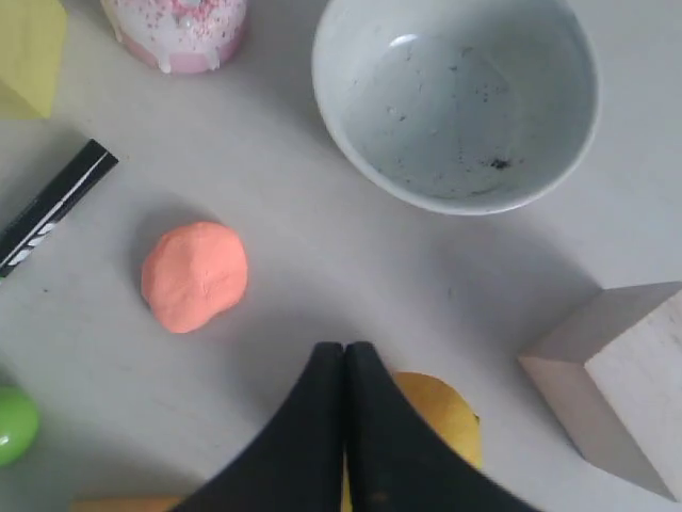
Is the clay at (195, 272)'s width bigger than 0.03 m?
Yep

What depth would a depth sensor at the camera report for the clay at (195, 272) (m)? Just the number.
0.238

